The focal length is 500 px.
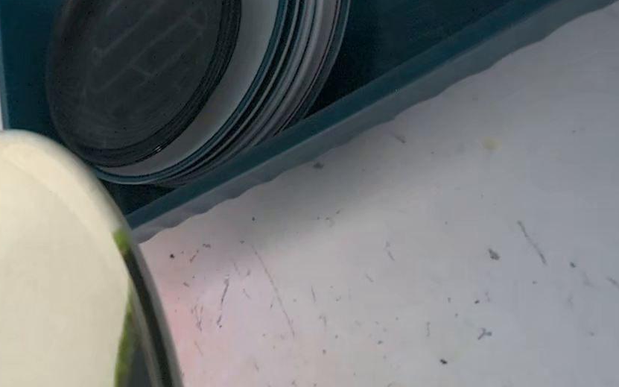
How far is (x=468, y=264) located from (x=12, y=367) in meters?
0.20

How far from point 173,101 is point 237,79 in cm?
3.9

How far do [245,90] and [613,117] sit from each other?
153 millimetres

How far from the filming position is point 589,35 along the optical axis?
0.25 meters

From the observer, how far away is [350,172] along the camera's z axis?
0.920ft

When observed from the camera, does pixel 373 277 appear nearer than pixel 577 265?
No

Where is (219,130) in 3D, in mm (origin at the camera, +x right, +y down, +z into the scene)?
(-47, -29, 253)

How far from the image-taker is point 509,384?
241 mm

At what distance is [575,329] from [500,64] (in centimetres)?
11.1

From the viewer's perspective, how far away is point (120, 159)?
0.881 ft

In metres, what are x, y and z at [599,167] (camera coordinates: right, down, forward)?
(0.113, -0.011, 0.244)

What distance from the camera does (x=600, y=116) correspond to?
0.809 feet

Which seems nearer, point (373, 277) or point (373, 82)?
point (373, 82)

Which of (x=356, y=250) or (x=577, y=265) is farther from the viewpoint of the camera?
(x=356, y=250)

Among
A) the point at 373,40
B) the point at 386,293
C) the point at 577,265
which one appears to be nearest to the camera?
the point at 577,265

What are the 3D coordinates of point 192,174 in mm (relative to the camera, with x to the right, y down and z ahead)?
(-64, -9, 267)

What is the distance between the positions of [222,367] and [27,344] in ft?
0.52

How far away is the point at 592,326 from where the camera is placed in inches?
9.27

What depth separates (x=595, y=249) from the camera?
0.24 metres

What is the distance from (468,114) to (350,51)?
6.7 cm

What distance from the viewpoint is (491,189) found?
0.26m

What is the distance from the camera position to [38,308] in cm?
13.9

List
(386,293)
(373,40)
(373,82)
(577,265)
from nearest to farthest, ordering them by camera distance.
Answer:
(373,82) → (577,265) → (386,293) → (373,40)
